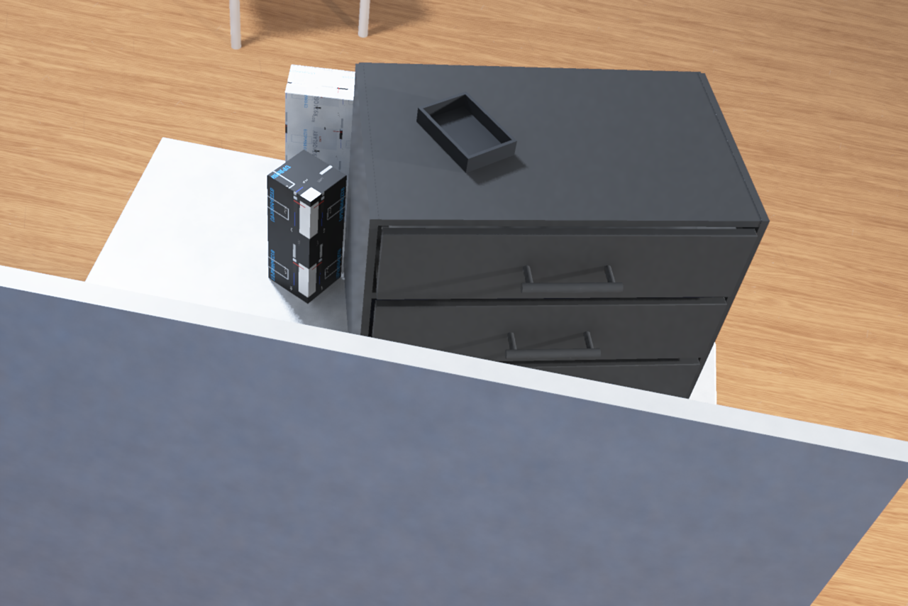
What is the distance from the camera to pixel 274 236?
1.47 meters

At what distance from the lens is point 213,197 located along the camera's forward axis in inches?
64.40

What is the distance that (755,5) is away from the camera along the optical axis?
3.65 meters

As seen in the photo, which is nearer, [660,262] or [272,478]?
[272,478]

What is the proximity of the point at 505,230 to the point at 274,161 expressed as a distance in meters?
0.65

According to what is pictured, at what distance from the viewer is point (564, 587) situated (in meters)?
1.06

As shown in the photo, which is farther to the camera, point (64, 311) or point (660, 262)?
point (660, 262)

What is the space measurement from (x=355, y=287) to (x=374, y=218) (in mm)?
227

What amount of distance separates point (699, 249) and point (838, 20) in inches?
109.36

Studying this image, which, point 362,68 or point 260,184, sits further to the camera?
point 260,184

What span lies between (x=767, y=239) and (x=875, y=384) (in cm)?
49.5

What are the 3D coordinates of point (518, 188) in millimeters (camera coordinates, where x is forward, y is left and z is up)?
(1199, -71, 126)

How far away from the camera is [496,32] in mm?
3361

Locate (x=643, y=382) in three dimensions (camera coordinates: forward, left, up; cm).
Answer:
(139.0, -24.1, -10.1)

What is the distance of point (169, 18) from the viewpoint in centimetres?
321.2

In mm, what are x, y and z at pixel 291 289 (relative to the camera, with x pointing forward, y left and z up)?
(1520, 227, 18)

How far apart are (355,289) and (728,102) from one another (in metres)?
2.20

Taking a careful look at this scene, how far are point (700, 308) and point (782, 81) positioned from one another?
2297 millimetres

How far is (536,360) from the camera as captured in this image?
1331mm

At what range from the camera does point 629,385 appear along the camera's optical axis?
4.569ft

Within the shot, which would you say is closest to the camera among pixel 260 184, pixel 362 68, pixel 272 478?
pixel 272 478

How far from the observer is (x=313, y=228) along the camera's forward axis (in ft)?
4.65

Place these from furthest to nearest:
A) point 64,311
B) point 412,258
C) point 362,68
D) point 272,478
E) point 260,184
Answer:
point 260,184 > point 362,68 > point 412,258 > point 272,478 > point 64,311
